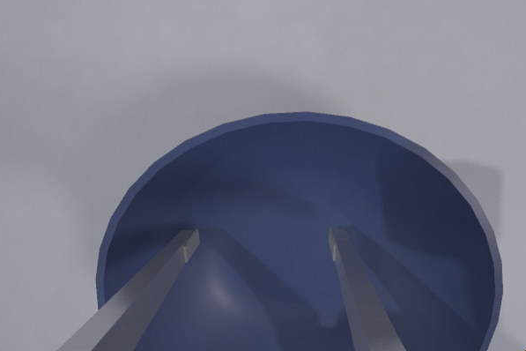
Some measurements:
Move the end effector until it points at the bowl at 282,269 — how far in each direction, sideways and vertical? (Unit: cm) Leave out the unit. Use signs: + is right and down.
+0.8, +3.1
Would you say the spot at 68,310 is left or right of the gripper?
left
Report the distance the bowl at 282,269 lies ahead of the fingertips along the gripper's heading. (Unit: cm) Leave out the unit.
1.7
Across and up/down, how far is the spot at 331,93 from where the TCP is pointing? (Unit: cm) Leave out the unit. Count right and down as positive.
+3.3, -6.7
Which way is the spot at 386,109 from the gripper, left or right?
right
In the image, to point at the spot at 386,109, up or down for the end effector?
up
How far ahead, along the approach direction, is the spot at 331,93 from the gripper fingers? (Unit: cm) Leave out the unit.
2.0
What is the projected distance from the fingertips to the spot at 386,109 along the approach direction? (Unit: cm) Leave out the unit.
2.0
